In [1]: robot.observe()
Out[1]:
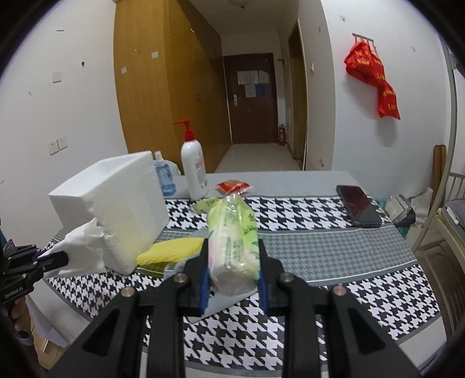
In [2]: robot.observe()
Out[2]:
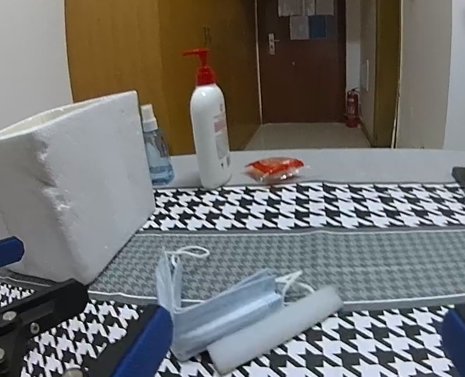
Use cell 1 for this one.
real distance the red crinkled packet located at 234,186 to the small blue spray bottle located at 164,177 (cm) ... 19.7
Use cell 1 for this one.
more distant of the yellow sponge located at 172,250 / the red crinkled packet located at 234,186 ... red crinkled packet
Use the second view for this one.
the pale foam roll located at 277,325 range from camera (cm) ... 21.1
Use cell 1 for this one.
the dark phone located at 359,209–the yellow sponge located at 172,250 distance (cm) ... 37.6
